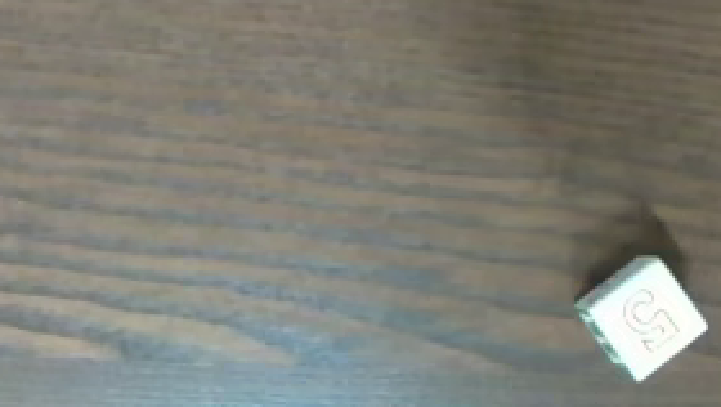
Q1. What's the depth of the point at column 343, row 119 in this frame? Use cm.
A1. 31.1 cm

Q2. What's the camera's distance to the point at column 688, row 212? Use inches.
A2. 11.7 in

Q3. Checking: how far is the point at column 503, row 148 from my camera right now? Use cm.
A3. 30.5 cm

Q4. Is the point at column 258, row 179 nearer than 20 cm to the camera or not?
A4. No

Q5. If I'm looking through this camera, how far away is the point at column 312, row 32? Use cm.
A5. 31.4 cm

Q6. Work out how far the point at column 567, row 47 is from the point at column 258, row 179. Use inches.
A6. 4.9 in

